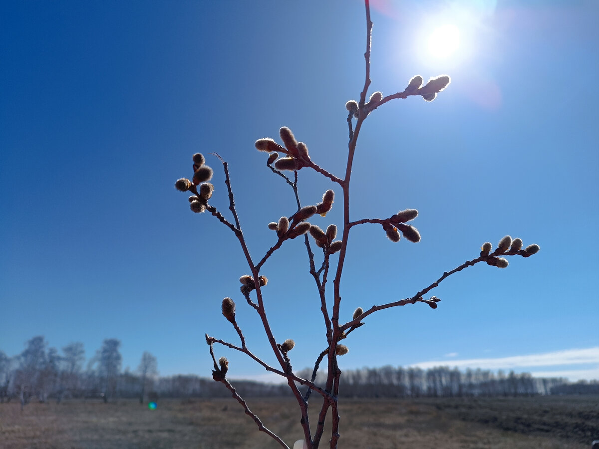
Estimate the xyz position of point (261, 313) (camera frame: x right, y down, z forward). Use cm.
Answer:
(-9, 20, 81)

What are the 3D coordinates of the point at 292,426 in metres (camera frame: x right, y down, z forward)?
(-0.45, 13.46, 23.83)

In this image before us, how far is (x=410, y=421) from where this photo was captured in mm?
27766

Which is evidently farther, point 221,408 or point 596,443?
point 221,408

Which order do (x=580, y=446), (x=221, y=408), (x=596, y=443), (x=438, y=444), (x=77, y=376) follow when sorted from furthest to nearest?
(x=77, y=376) > (x=221, y=408) > (x=438, y=444) > (x=580, y=446) > (x=596, y=443)

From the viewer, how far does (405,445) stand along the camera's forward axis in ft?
63.8

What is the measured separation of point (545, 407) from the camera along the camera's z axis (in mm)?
22219

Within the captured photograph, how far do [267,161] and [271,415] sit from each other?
100 feet

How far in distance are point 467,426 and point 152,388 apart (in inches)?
2199

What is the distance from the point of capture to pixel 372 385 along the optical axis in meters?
58.4

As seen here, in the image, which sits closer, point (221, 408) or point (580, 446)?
point (580, 446)

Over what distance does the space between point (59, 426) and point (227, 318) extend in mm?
29186

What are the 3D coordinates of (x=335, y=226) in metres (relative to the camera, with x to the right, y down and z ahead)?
(0.10, 0.01, 1.02)

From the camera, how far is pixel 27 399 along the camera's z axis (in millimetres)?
38406

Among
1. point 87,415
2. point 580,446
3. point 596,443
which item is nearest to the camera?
point 596,443

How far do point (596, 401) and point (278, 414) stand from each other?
72.6 feet

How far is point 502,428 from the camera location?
2236 cm

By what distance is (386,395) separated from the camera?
53.2 meters

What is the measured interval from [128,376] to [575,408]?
6644 centimetres

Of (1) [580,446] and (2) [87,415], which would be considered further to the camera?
(2) [87,415]

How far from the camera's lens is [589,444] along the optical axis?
12469 mm

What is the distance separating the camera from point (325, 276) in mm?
1002

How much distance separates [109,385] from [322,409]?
7001 centimetres
